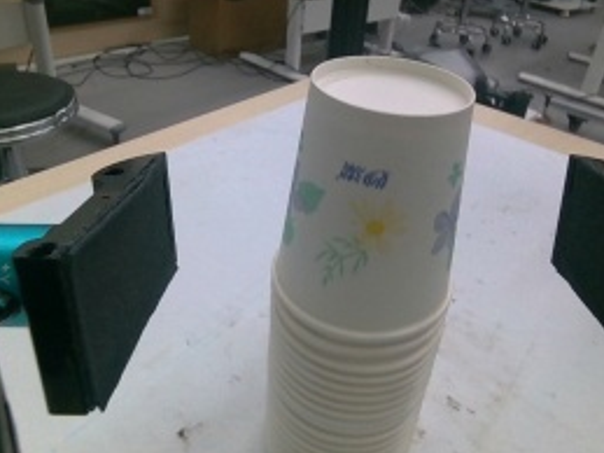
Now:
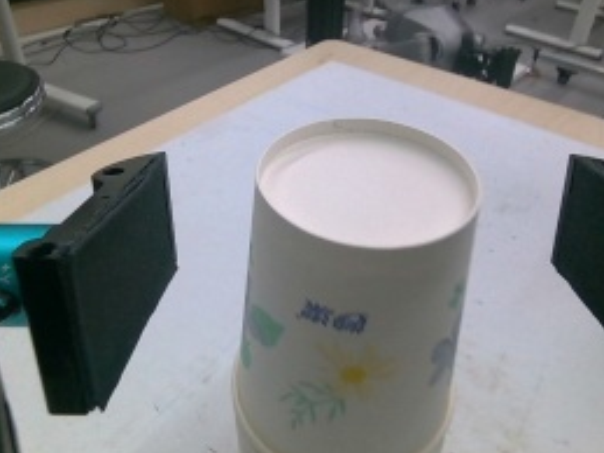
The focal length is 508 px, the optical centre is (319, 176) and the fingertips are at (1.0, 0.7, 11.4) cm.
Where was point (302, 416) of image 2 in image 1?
[332, 271]
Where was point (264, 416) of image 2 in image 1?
[300, 282]
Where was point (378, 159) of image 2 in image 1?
[399, 87]
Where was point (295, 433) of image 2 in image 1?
[325, 289]
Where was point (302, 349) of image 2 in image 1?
[337, 207]
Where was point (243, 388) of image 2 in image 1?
[283, 268]
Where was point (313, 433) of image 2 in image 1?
[341, 286]
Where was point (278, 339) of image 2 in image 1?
[319, 203]
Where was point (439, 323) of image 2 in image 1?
[441, 195]
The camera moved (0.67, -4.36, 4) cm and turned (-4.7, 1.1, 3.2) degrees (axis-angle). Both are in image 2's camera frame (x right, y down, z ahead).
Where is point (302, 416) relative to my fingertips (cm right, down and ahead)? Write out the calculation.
In image 1: (332, 271)
Lens distortion: small
Without the rotation = (332, 271) rotated by (4.7, -1.1, -3.2) degrees = (326, 228)
Parallax in y = 228 - 416 = -188 px
Pixels from centre = 228 - 176 = 52 px
Depth = (focal length · move down - pixels from centre · move ahead) / parallax = (508 · (-4.36) - 52 · 4) / (-188) = (-2214.88 - 208) / (-188) = -2422.88 / (-188) = 12.9 cm
Right of the camera = (x - centre x) · depth / focal length = (302 - 319) · 12.9 / 508 = -0.4 cm
Down from the camera = (y - centre y) · depth / focal length = (416 - 176) · 12.9 / 508 = 6.1 cm
Offset = (right, down, depth) - fingertips = (-0.4, 6.1, 12.9) - (1.0, 0.7, 11.4) = (-1.4, 5.4, 1.5) cm
Between the fingers? no
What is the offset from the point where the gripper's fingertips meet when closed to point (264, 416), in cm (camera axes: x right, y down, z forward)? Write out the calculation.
In image 1: (300, 282)
Lens distortion: small
Without the rotation = (300, 282) rotated by (4.7, -1.1, -3.2) degrees = (295, 240)
Parallax in y = 240 - 416 = -176 px
Pixels from centre = 240 - 176 = 64 px
Depth = (focal length · move down - pixels from centre · move ahead) / parallax = (508 · (-4.36) - 64 · 4) / (-176) = (-2214.88 - 256) / (-176) = -2470.88 / (-176) = 14.0 cm
Right of the camera = (x - centre x) · depth / focal length = (264 - 319) · 14.0 / 508 = -1.5 cm
Down from the camera = (y - centre y) · depth / focal length = (416 - 176) · 14.0 / 508 = 6.6 cm
Offset = (right, down, depth) - fingertips = (-1.5, 6.6, 14.0) - (1.0, 0.7, 11.4) = (-2.5, 5.9, 2.6) cm
Between the fingers? no
